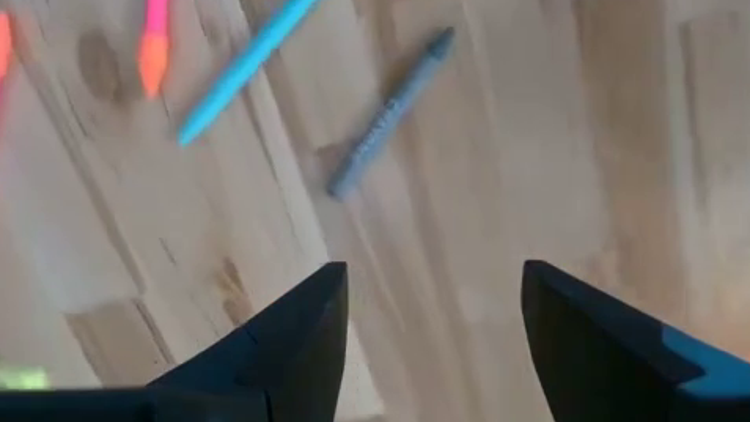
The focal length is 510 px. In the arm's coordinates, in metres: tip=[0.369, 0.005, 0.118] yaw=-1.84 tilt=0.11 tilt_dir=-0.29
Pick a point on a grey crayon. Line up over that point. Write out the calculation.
Grey crayon: pixel (387, 115)
Going straight down, the gripper lands at: (416, 165)
Gap right in the image ≈ -0.012 m
Gap up in the image ≈ 0.023 m
Image right, in the arm's axes = (cos(yaw), sin(yaw)) = (cos(-1.84), sin(-1.84)) = (-0.266, -0.964)
Image up, in the arm's axes = (-sin(yaw), cos(yaw)) = (0.964, -0.266)
Move = gap right × image right + gap up × image up = -0.012 × (-0.266, -0.964) + 0.023 × (0.964, -0.266) = (0.025, 0.005) m
New position = tip + move = (0.369, 0.005) + (0.025, 0.005) = (0.394, 0.010) m
Distance to move = √(0.025² + 0.005²) = 0.025 m
Already lined up (within 0.02 m)? 0.025 ≥ 0.02, so no
